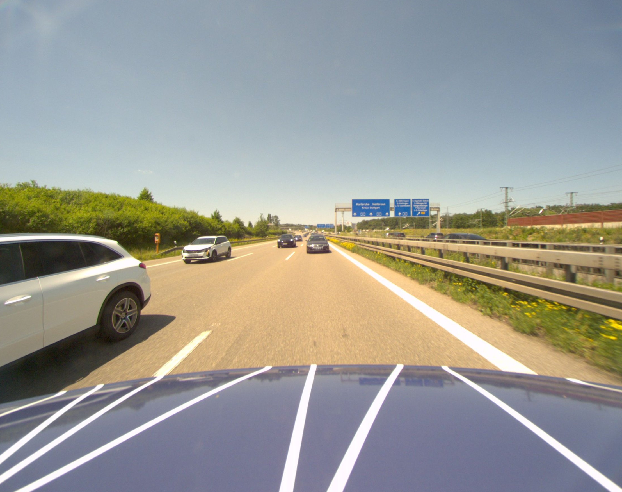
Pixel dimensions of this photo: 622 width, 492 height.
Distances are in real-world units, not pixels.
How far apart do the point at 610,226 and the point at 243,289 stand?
4689 cm

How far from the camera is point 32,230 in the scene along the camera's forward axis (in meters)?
20.7

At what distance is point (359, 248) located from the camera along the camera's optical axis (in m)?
18.6

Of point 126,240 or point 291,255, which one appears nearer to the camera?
point 291,255

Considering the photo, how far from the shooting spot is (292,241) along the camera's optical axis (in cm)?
2966

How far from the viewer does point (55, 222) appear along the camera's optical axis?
21.6 metres

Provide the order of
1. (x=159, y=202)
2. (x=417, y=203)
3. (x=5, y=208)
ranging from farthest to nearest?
(x=417, y=203)
(x=159, y=202)
(x=5, y=208)

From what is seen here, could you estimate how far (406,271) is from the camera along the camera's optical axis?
938cm

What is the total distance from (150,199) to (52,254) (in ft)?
173

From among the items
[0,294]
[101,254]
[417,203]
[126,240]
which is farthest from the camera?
[417,203]

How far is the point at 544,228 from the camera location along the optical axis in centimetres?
3855

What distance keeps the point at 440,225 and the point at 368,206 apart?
57.6 ft

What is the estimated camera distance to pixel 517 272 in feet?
19.5

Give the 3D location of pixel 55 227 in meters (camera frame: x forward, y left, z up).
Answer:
(21.45, 21.10, 1.55)

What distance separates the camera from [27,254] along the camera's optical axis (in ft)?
9.80

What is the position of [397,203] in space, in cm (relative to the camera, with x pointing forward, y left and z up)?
(5928, -2036, 1009)

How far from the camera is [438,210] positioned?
5987cm

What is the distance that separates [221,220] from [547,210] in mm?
84507

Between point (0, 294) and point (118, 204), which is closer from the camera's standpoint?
point (0, 294)

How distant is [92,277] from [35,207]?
25256 mm

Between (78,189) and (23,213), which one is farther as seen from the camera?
(78,189)

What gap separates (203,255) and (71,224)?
17032mm

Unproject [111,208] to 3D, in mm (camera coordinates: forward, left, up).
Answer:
(30018, 23228, 4392)
